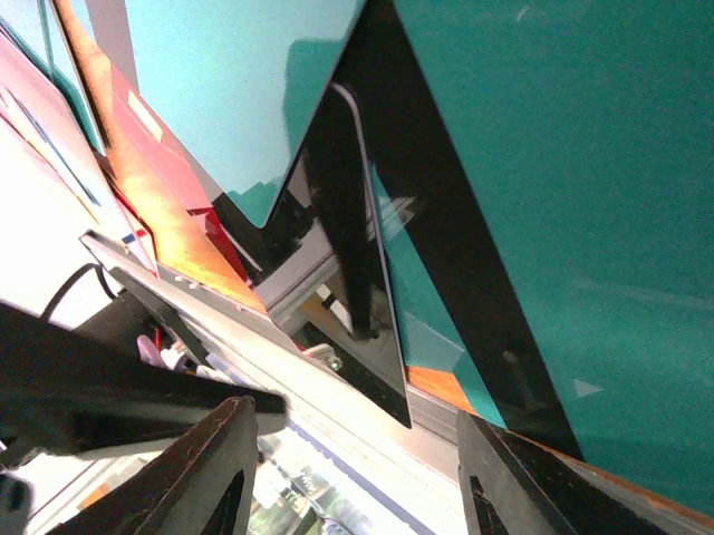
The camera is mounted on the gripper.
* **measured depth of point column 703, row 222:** 3.1 cm.
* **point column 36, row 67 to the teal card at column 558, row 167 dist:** 16.5 cm.
